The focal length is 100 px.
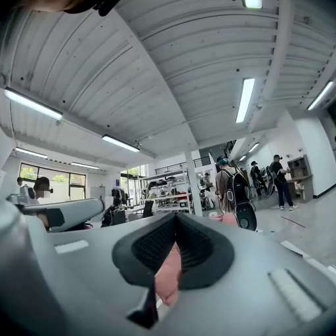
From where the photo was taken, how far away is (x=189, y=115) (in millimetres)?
2092

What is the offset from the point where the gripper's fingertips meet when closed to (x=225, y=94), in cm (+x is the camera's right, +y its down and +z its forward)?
(109.0, -150.7, 137.0)

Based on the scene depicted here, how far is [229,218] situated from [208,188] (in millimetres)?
4134

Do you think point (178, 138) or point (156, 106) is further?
point (178, 138)

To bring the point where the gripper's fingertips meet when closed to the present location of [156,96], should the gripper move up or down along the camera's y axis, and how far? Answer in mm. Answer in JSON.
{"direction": "up", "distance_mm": 1311}

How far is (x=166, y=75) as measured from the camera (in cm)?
115.8

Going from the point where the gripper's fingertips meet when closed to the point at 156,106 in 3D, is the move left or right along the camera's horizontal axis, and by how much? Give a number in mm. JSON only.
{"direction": "left", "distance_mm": 249}

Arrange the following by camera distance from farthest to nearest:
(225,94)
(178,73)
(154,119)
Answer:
(154,119), (225,94), (178,73)

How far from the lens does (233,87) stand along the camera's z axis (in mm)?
1302

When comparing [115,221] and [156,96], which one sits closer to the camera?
[156,96]

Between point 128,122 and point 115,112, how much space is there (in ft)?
1.329

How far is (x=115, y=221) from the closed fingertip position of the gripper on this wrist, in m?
2.911

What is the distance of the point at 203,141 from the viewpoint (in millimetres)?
3370

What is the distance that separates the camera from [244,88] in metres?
0.970

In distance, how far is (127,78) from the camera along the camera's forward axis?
1.130 metres

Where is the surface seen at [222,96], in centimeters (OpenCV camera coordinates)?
(106.0, -143.9, 153.2)

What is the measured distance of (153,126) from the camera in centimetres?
236.8

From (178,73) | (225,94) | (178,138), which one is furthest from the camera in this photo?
(178,138)

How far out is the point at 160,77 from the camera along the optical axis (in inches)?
43.10

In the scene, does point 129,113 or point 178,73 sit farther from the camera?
point 129,113

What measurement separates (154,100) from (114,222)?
9.639ft

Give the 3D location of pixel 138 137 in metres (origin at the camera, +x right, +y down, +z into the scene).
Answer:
(-0.870, -0.874, 2.772)

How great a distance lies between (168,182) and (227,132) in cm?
262.1

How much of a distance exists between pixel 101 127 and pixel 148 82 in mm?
1546

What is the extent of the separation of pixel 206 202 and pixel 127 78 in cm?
378.8

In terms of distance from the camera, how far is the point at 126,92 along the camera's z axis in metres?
1.375

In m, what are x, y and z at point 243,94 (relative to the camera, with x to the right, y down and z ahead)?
(1.154, -1.171, 1.078)
